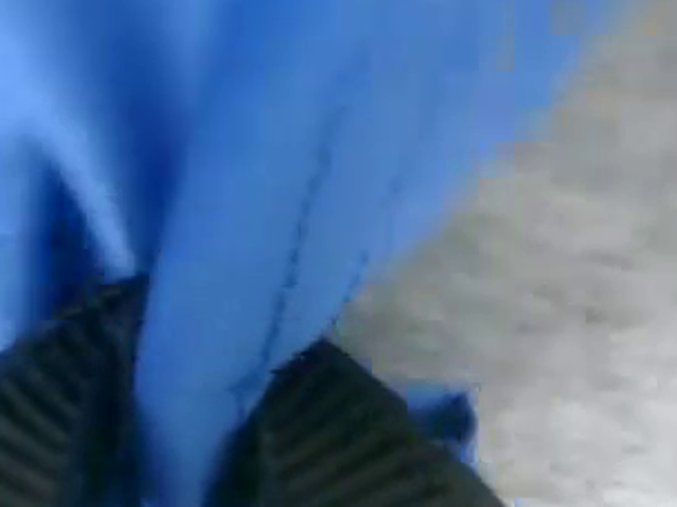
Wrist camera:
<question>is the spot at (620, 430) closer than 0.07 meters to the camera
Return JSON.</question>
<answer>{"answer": false}</answer>
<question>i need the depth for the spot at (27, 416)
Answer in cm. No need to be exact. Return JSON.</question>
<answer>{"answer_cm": 10}</answer>
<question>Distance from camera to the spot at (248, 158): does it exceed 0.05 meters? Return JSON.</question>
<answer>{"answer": true}</answer>
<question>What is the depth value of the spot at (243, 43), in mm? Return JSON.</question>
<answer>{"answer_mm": 121}</answer>
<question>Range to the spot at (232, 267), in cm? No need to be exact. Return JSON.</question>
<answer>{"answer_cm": 13}</answer>
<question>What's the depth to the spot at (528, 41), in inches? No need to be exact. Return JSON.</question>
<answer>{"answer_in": 5}</answer>
